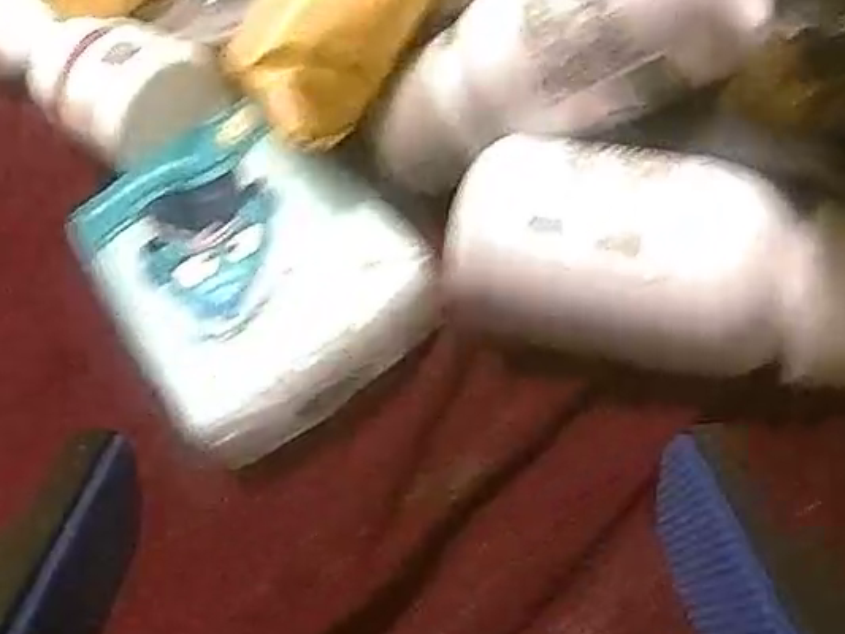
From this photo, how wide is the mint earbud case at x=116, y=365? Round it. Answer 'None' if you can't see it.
None

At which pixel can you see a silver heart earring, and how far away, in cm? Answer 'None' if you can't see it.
None

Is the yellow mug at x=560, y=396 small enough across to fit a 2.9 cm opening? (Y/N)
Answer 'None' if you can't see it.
None

